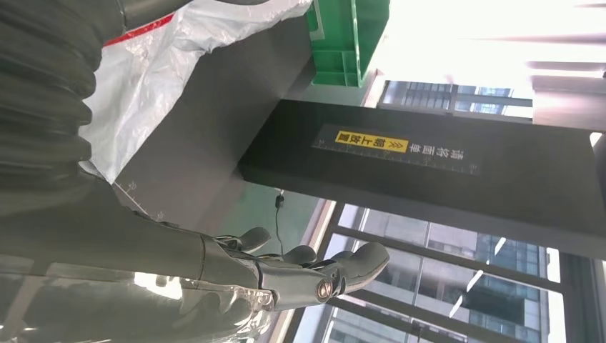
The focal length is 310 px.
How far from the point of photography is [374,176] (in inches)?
13.84

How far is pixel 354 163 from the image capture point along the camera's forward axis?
1.215ft

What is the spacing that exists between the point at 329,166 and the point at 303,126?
8.8 centimetres

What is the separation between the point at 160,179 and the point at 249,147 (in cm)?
14.9

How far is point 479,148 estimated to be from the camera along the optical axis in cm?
34.5

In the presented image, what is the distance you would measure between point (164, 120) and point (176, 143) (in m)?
0.028

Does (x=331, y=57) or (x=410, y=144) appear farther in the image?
(x=331, y=57)

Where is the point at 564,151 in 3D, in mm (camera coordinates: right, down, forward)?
(276, -25, 319)

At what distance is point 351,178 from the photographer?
14.11 inches

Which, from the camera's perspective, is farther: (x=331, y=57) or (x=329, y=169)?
(x=331, y=57)

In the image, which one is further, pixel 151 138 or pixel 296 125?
pixel 296 125

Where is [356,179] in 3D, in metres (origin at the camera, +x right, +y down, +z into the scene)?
(0.063, 0.005, 0.356)

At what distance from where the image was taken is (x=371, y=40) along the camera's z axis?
0.672 m

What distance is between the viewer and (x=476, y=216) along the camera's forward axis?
303 mm

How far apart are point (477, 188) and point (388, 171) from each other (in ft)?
0.300

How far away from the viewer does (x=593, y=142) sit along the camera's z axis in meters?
0.322

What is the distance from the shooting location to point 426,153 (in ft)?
1.165

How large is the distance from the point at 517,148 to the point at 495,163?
0.034 metres

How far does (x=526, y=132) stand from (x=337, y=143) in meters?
0.214

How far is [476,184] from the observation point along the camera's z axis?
0.318m

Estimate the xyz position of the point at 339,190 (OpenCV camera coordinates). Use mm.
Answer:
(44, 17, 361)
